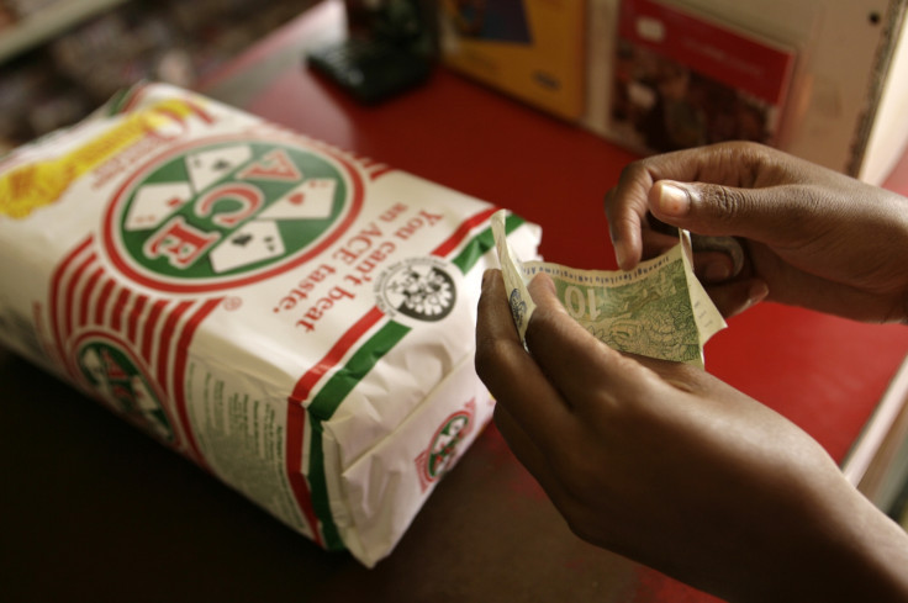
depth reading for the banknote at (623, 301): 19.4 inches
